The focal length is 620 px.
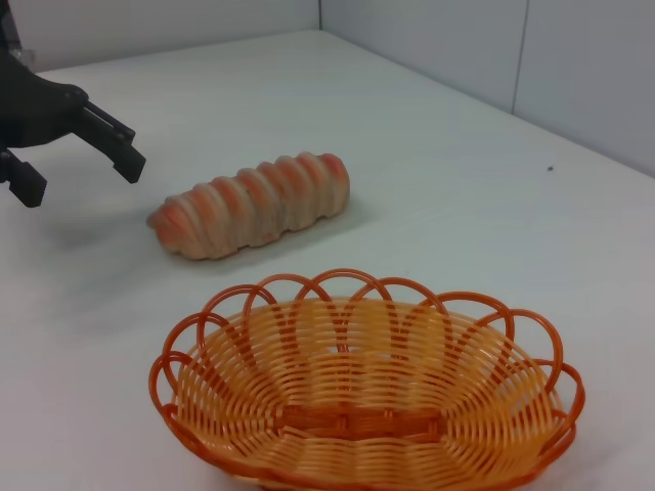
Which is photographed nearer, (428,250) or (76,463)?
(76,463)

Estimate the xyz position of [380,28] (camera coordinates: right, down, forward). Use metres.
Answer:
(0.059, -0.281, 0.800)

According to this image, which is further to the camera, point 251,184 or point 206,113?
point 206,113

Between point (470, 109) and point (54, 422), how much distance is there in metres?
0.490

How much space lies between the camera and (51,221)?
18.41 inches

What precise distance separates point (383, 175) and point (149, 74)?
402mm

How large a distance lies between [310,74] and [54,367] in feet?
1.699

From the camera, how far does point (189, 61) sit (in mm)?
812

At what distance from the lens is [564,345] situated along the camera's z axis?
1.107ft

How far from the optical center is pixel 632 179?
0.497 meters

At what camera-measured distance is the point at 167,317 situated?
36.7cm

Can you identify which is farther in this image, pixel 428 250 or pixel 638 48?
pixel 638 48

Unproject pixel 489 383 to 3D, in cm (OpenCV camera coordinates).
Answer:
(7.1, 6.2, 28.4)

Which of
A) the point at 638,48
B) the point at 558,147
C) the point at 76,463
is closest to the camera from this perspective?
the point at 76,463

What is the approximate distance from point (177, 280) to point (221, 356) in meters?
0.119

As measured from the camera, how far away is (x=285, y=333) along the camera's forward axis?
308 mm

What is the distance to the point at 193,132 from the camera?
0.609m

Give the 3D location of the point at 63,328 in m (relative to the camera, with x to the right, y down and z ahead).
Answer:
(-0.156, 0.047, 0.360)

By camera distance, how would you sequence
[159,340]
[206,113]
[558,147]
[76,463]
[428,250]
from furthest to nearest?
1. [206,113]
2. [558,147]
3. [428,250]
4. [159,340]
5. [76,463]

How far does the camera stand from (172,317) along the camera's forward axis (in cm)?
36.7

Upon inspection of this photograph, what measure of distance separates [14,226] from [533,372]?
0.380 m

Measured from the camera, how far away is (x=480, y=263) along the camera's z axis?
404 mm

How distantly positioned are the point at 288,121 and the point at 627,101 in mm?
309
